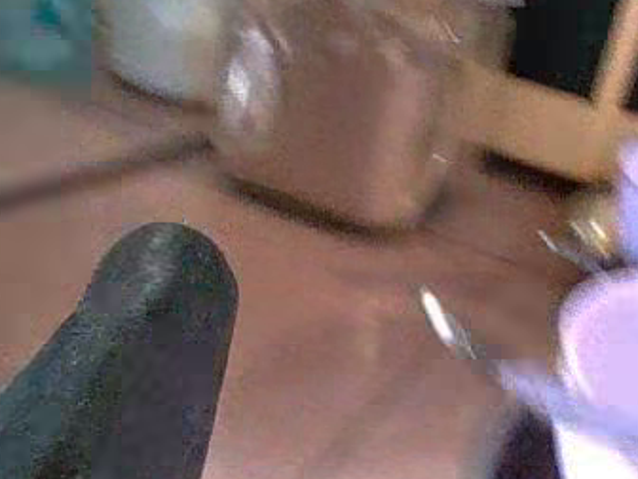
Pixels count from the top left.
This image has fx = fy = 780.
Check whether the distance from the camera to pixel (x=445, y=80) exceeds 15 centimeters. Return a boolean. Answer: true
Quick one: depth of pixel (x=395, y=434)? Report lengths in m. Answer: roughly 0.244 meters
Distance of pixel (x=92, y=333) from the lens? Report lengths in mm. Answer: roughly 78 millimeters
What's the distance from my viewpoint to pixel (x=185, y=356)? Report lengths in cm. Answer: roughly 8.4 centimeters
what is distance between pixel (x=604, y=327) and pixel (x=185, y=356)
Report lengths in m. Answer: roughly 0.143 meters
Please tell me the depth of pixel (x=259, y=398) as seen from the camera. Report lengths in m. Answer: roughly 0.255 meters
